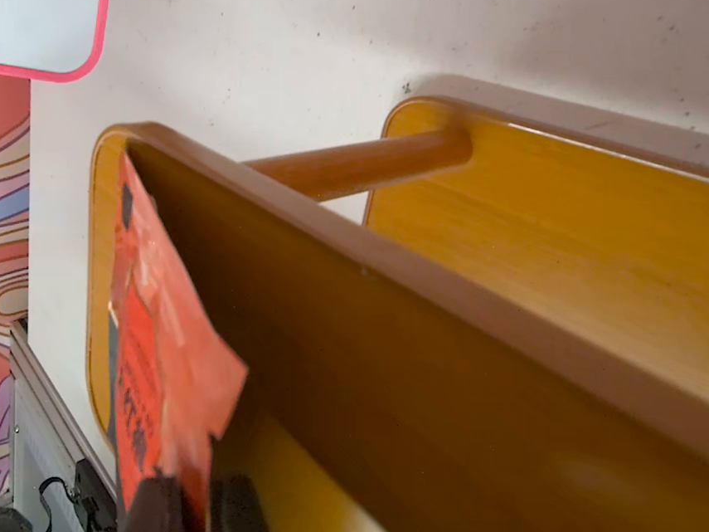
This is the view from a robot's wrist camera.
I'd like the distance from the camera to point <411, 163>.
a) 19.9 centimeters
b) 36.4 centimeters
a

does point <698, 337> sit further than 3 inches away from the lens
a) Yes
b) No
a

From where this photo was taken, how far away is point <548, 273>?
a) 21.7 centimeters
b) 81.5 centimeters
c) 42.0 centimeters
a

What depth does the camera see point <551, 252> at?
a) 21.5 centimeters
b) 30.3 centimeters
a

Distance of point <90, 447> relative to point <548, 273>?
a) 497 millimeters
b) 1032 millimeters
a

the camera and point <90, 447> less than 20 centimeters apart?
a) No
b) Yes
a

